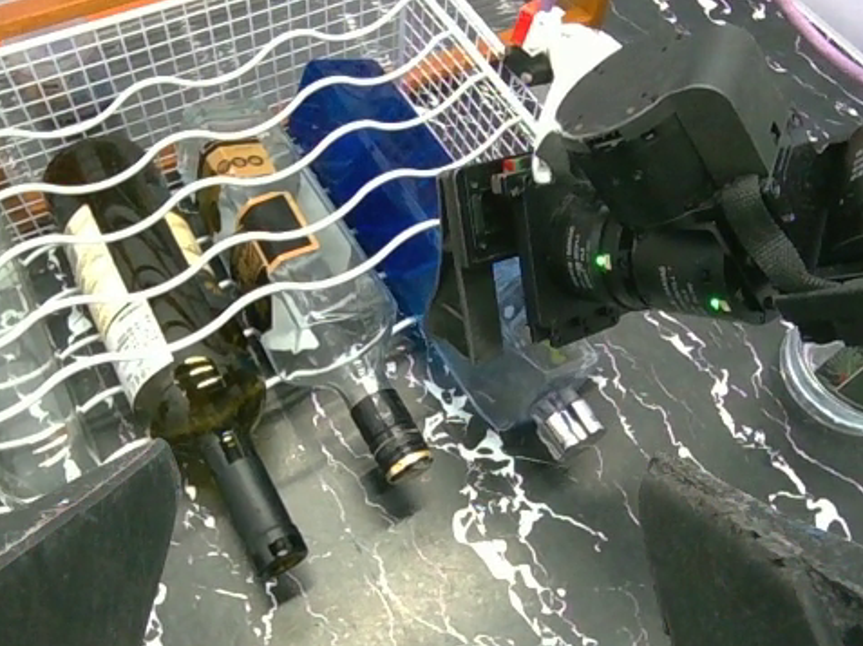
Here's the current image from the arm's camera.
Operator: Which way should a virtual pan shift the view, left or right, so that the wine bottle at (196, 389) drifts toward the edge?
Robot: Right
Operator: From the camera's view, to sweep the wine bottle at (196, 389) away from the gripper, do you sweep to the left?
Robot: Yes
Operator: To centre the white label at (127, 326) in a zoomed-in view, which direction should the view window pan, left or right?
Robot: Left
